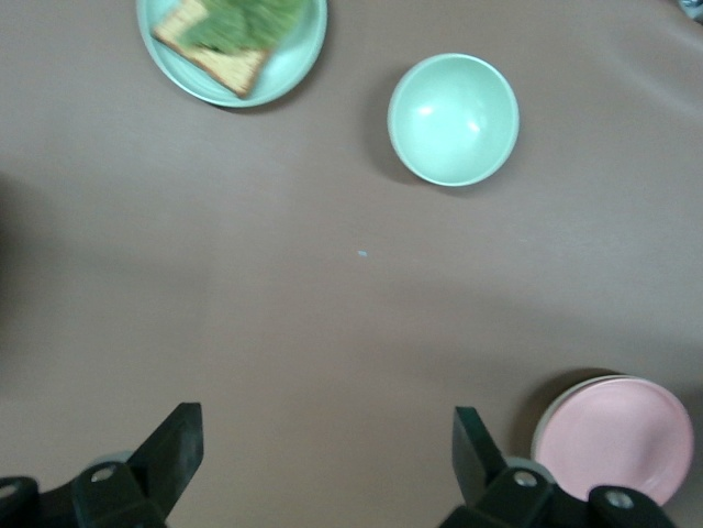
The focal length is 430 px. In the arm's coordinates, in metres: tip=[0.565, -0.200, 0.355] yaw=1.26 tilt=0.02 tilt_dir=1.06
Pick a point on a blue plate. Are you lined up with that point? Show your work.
Blue plate: at (291, 61)
Where the gripper would land: (340, 293)
Error right in the image ≈ -0.049 m
Error up in the image ≈ 0.265 m
Image right, in the arm's axes = (cos(yaw), sin(yaw)) = (cos(1.26), sin(1.26)) = (0.306, 0.952)
Image up, in the arm's axes = (-sin(yaw), cos(yaw)) = (-0.952, 0.306)
Move = error right · image right + error up · image up = -0.049 · (0.306, 0.952) + 0.265 · (-0.952, 0.306) = (-0.267, 0.034) m
New position = tip + move = (0.565, -0.200) + (-0.267, 0.034) = (0.298, -0.166) m
Distance to move = √((-0.267)² + 0.034²) = 0.269 m
Lined up (within 0.02 m)? 0.269 ≥ 0.02, so no
